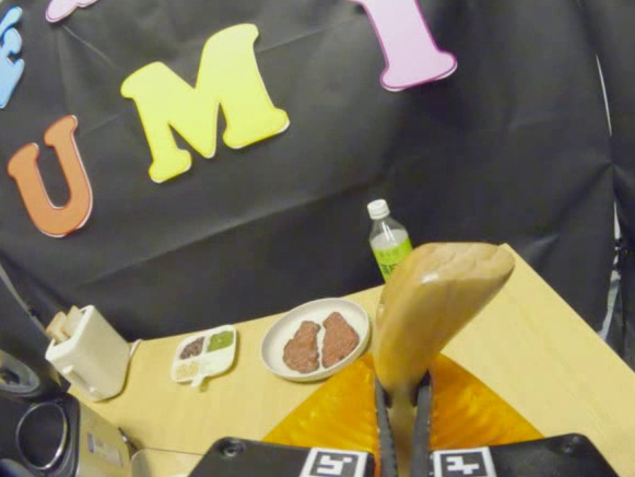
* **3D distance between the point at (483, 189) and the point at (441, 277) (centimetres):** 73.3
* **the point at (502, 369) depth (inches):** 15.0
